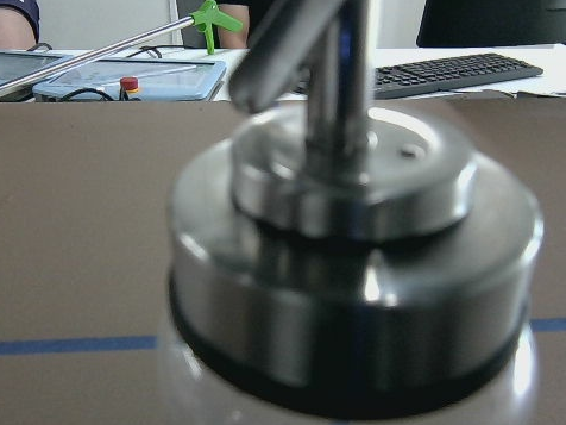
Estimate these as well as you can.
the surface at [492, 357] further than 14 centimetres from cam
Return JSON.
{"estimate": true}
Give the depth of the surface at [137, 404] relative to the camera. In cm, please. Return JSON.
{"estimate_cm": 25.9}
In terms of distance to the camera, which is greater: the surface at [485, 332] or the surface at [39, 67]? Return JSON.
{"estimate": "surface at [39, 67]"}
Nearer to camera: the surface at [85, 144], or the surface at [510, 222]? Return JSON.
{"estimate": "surface at [510, 222]"}
